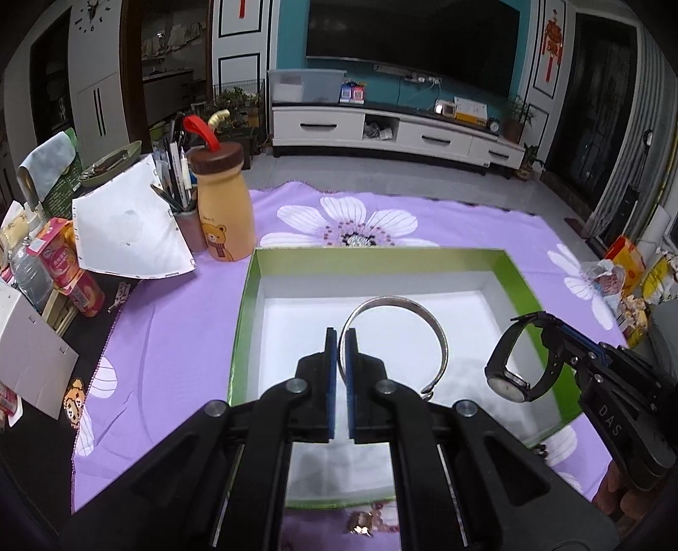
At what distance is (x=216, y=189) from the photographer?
0.829 feet

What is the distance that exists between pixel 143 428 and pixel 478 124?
2459 millimetres

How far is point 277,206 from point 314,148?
57.03 inches

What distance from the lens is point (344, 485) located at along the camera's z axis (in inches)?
5.87

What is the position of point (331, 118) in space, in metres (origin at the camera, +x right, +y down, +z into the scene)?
(-0.052, -0.966, 1.481)

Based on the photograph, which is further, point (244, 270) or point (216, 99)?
point (216, 99)

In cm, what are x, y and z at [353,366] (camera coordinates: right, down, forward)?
(0.6, 3.8, 9.5)

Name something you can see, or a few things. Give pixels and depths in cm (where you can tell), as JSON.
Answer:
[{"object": "shallow green-walled cardboard box", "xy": [382, 257], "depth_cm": 24.7}, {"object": "silver open metal bangle", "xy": [440, 333]}]

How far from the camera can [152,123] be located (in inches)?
78.15

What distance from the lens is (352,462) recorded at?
16.4 centimetres

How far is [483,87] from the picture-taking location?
1480 mm

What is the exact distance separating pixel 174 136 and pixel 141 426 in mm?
383

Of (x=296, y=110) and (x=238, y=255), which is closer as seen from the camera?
(x=238, y=255)

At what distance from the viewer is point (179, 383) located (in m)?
0.19

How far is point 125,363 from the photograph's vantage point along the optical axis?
0.19 m

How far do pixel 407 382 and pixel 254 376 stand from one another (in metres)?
0.14

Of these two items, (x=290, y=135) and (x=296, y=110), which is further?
(x=290, y=135)

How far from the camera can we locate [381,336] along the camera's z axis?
25.4cm
